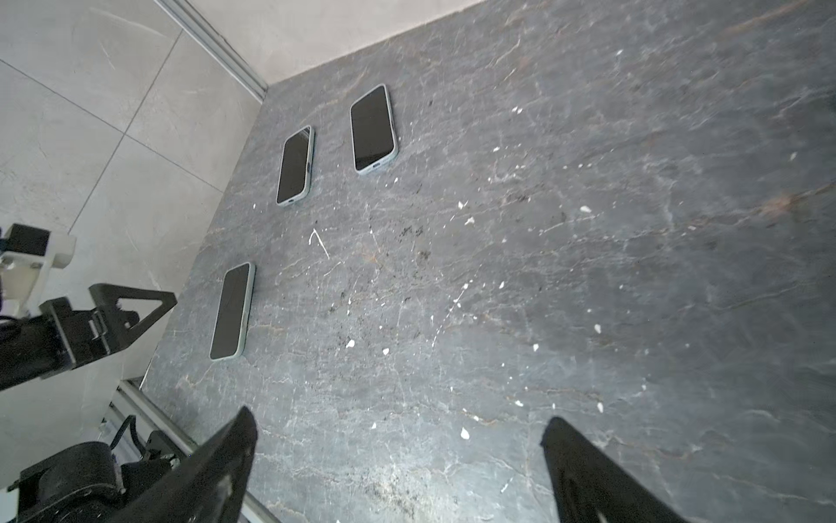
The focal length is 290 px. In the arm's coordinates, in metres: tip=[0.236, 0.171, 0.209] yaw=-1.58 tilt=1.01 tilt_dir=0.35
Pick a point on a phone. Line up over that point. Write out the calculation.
Phone: at (372, 127)
Spot straight below the gripper: (507, 418)
Gap right in the picture: about -0.142 m
Gap up in the picture: about 0.386 m
Picture right, in the arm's axes = (cos(yaw), sin(yaw)) = (cos(-1.58), sin(-1.58)) = (-0.009, -1.000)
Picture up, in the arm's axes = (-sin(yaw), cos(yaw)) = (1.000, -0.009)
Move = gap right * picture right + gap up * picture up = -0.142 * (-0.009, -1.000) + 0.386 * (1.000, -0.009) = (0.387, 0.139) m
Target = tip + move = (0.236, 0.171) + (0.387, 0.139) = (0.623, 0.310) m
Length of the move = sqrt(0.387^2 + 0.139^2) = 0.411 m
Lined up already (within 0.02 m)? 0.411 >= 0.02, so no
